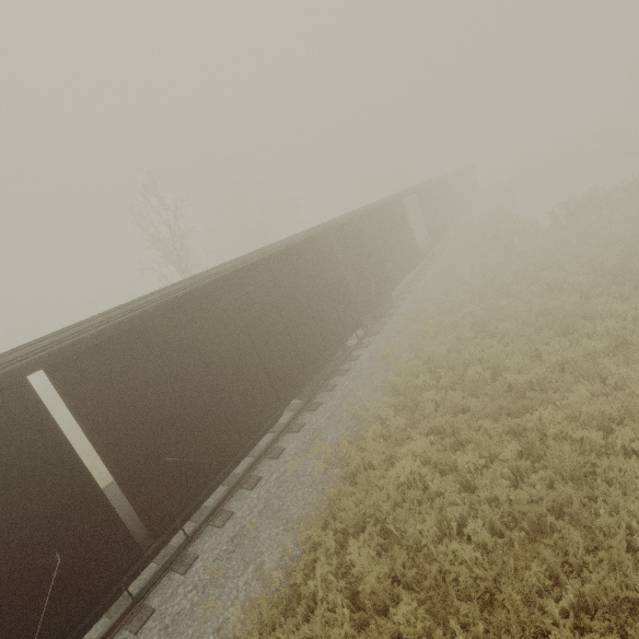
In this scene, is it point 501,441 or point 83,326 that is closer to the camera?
point 83,326

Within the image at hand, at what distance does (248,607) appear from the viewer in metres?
5.77

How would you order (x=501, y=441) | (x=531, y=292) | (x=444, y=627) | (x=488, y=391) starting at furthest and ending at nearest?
1. (x=531, y=292)
2. (x=488, y=391)
3. (x=501, y=441)
4. (x=444, y=627)

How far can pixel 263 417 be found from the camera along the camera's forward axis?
27.1 feet

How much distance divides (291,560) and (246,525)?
134cm

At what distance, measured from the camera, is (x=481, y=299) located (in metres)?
15.2

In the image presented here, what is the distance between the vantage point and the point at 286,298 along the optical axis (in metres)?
9.72

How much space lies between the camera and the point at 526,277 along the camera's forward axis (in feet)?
49.2

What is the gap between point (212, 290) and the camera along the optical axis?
7.73 metres

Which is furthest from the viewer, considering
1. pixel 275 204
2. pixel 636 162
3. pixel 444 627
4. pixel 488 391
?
pixel 275 204

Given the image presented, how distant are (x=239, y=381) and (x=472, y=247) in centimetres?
2026

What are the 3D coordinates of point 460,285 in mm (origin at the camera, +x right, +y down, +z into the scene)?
(7084, -1747, 17766)

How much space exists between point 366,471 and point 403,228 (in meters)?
13.5

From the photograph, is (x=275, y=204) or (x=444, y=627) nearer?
(x=444, y=627)

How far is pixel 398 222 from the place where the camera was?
58.8ft

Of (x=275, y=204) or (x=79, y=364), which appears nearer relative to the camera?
(x=79, y=364)

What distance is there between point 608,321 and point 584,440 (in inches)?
180

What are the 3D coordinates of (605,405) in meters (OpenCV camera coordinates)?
(5.40, 1.62, 6.65)
